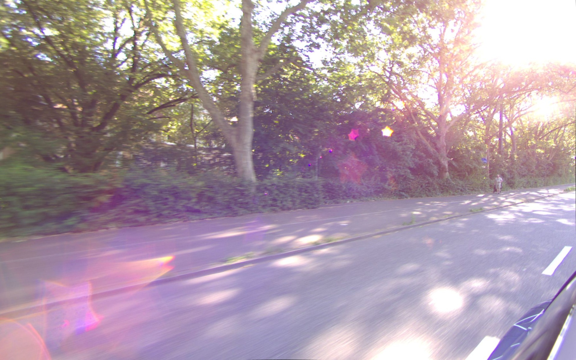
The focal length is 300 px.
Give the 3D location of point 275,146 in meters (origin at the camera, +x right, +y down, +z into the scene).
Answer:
(-0.39, -1.32, 13.44)

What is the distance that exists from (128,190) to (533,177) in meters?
51.4

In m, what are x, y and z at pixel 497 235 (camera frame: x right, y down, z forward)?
(5.59, 1.48, 7.80)

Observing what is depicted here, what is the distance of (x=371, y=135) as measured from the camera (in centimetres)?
1930

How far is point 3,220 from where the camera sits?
6506 mm

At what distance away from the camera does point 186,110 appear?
2544cm

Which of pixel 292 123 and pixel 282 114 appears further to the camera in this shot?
pixel 282 114

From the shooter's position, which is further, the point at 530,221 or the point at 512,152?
the point at 512,152

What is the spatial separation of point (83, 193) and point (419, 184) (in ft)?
64.5

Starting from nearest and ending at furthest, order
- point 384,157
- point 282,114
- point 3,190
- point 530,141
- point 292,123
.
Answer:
point 3,190
point 292,123
point 282,114
point 384,157
point 530,141

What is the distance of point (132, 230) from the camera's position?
24.4 feet

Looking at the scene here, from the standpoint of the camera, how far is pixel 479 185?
26961 mm

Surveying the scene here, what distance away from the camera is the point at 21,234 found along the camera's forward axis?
6614mm

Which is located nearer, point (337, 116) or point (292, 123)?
point (292, 123)

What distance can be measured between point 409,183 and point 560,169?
5152 centimetres

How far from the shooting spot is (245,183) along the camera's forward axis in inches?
425

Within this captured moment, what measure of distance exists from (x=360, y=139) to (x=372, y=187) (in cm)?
315

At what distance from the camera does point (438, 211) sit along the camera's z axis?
485 inches

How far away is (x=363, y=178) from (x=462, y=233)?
33.9 ft

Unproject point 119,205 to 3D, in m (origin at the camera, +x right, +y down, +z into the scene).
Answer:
(-4.37, 0.74, 7.90)

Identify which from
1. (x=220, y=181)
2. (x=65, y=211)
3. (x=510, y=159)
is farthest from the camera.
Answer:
(x=510, y=159)

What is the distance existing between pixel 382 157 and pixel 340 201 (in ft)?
14.8

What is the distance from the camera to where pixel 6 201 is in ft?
21.5
